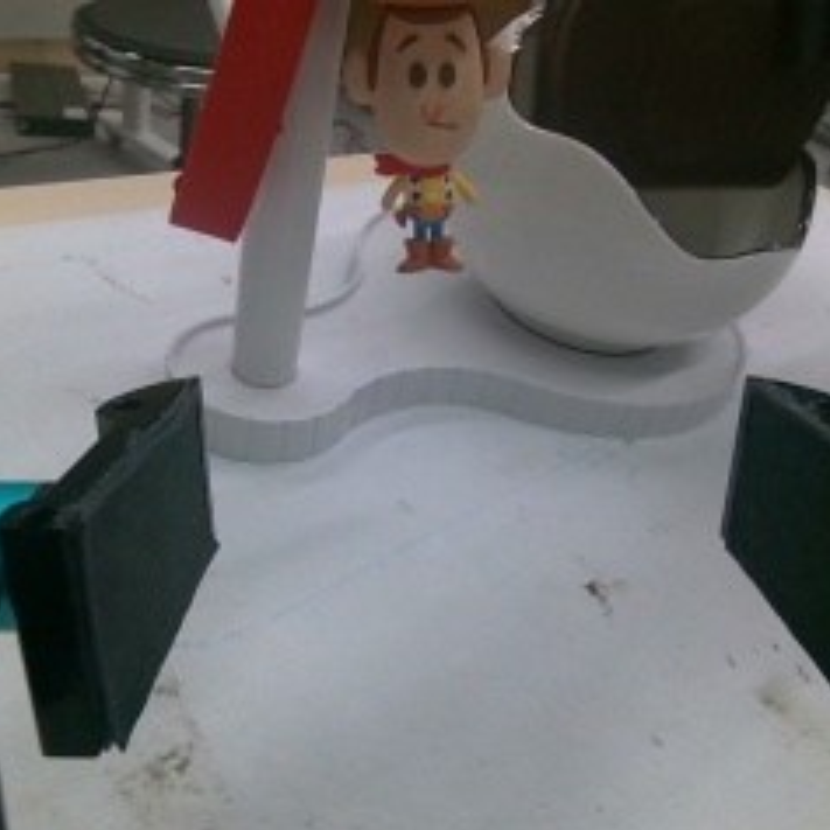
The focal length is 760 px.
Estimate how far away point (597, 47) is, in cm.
25.5
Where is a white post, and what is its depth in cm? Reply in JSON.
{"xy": [274, 253], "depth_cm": 20.8}
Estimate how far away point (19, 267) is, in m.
0.278
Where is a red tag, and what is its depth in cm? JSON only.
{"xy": [239, 124], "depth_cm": 16.6}
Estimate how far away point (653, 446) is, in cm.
27.6
